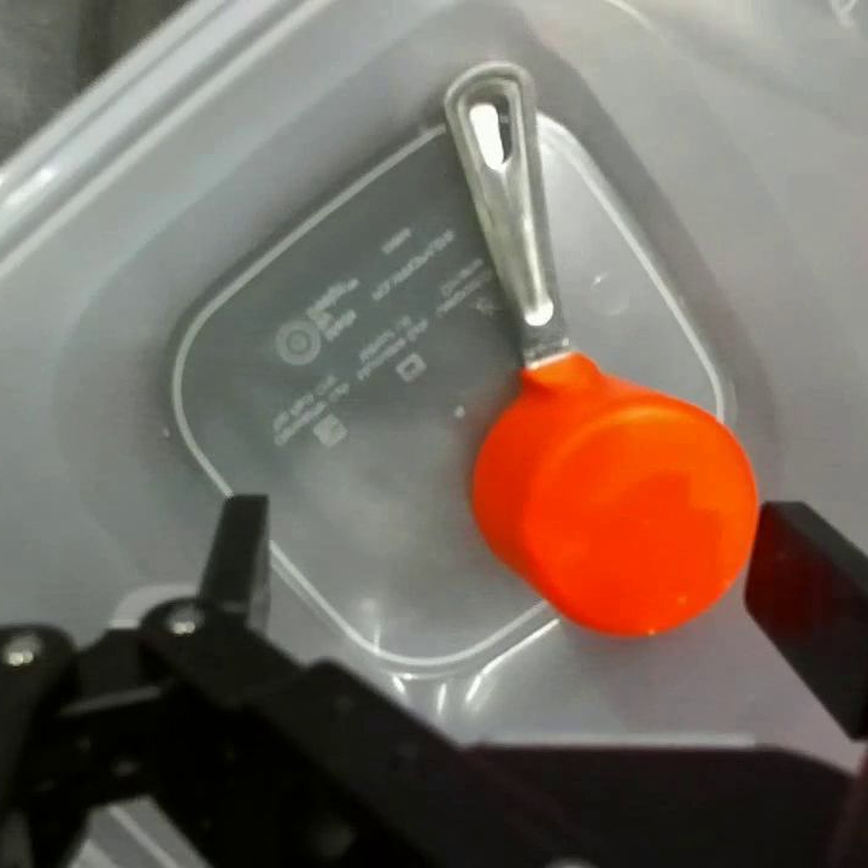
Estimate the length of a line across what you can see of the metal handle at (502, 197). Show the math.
Real size: about 6.8 cm
Endpoints: (484, 63), (526, 365)
Size in the image = sqrt((526 - 484)^2 + (365 - 63)^2) = 305 px
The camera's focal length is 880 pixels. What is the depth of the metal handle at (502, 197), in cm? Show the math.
Depth = focal length * real size / size in the image = 880 * 6.8 / 305 = 19.6 cm
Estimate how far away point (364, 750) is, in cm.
8.4
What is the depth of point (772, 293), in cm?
21.2
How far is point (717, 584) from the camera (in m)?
0.185
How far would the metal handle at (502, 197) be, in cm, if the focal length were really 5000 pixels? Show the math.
Depth = focal length * real size / size in the image = 5000 * 6.8 / 305 = 111.5 cm
